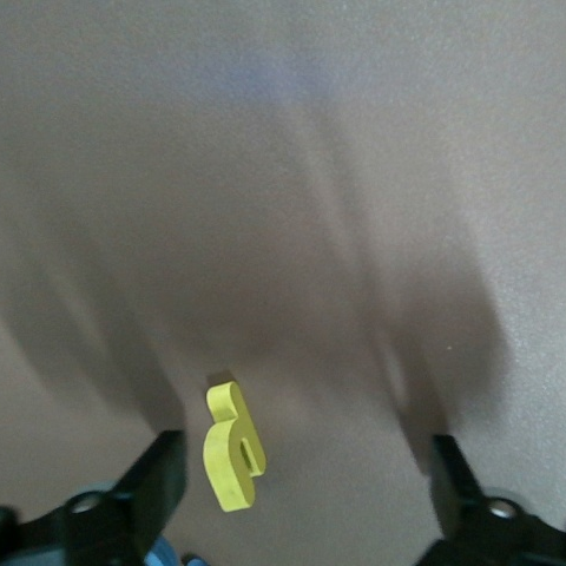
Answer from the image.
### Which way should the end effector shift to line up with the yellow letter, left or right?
Left

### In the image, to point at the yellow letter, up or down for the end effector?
Up

